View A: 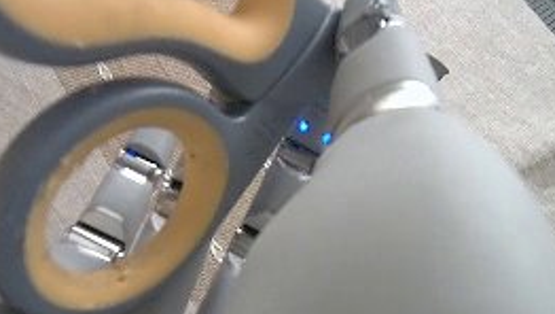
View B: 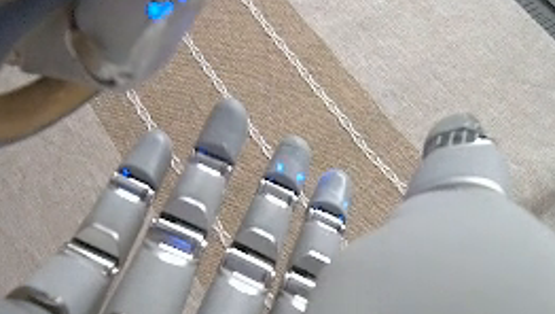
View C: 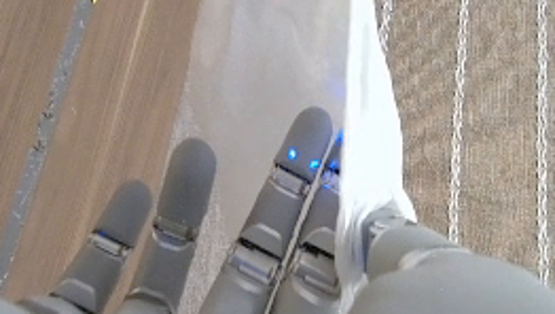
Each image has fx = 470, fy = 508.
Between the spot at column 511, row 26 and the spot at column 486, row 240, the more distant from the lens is the spot at column 511, row 26.
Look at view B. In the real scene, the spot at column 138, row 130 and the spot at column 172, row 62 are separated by 11.0 cm, point to point.
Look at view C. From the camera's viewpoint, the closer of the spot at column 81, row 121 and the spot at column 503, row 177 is the spot at column 81, row 121.
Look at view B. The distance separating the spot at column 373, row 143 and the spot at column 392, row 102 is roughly 6.6 cm.
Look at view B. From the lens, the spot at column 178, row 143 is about 63.0 cm away.
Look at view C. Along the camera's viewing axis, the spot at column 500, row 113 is 64.3 cm out.
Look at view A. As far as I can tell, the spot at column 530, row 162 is 58.8 cm from the camera.
